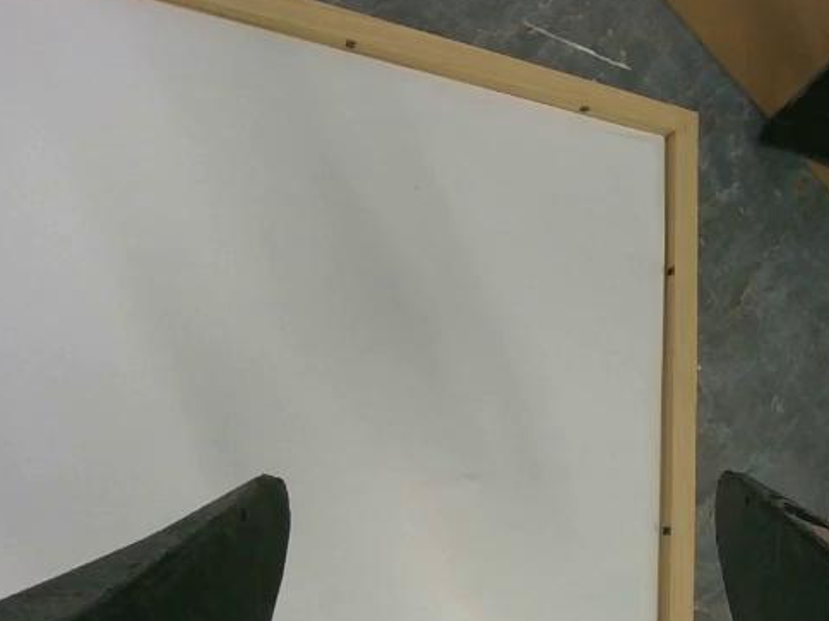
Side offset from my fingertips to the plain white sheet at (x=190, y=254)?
Looks like 5in to the left.
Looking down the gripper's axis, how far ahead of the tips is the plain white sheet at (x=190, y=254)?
Something like 7in.
